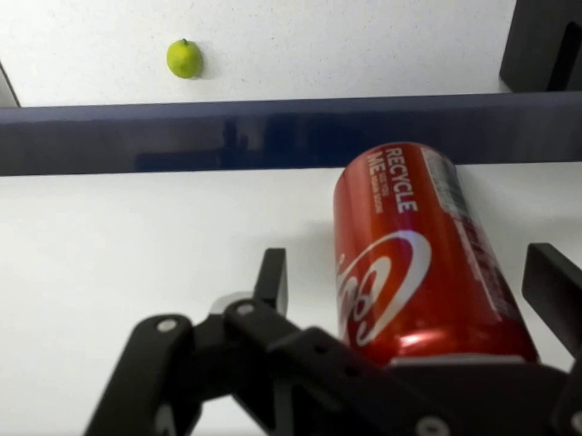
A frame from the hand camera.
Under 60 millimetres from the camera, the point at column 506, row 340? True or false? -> false
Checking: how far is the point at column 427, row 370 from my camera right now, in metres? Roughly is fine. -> 0.09 metres
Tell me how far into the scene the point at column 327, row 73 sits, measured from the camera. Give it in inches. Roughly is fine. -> 33 inches
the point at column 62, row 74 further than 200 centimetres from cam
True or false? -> false
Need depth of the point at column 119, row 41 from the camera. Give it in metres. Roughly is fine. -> 0.81 metres
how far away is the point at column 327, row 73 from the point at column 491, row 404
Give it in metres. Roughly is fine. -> 0.81 metres
